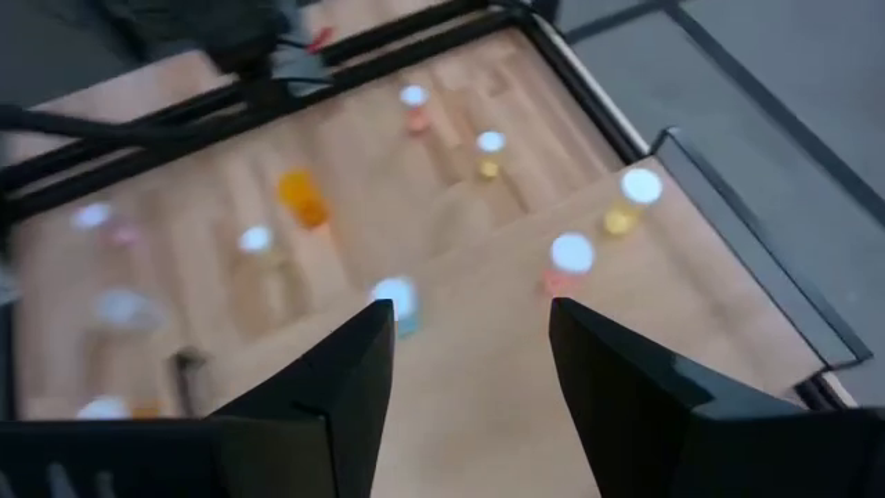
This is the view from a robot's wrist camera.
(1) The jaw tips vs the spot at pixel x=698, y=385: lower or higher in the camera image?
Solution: higher
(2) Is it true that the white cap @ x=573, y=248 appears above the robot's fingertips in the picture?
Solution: yep
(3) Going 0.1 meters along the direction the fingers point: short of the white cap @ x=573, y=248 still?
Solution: yep
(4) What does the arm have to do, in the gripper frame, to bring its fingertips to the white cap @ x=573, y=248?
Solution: 74 millimeters to the right / 47 millimeters down / 173 millimeters forward
